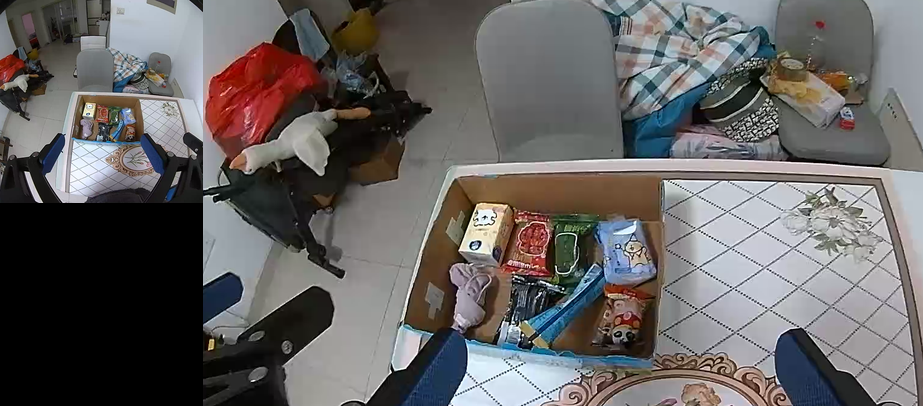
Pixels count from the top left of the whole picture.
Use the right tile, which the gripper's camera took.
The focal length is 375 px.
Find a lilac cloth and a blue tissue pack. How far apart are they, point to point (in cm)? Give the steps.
Lilac cloth: pixel (470, 293), depth ≈ 50.0 cm
Blue tissue pack: pixel (625, 250), depth ≈ 51.3 cm
Difference in the image plane ≈ 23.1 cm
Depth difference = 51.3 - 50.0 = 1.3 cm
Total distance = sqrt(difference in the image plane^2 + depth difference^2) = sqrt(23.1^2 + 1.3^2) = 23.1 cm
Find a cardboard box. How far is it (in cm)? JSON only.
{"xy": [433, 247], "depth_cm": 49.7}
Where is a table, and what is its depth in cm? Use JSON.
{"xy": [743, 297], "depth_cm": 51.0}
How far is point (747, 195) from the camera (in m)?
0.596
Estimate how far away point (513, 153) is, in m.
1.075
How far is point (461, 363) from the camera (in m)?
0.102
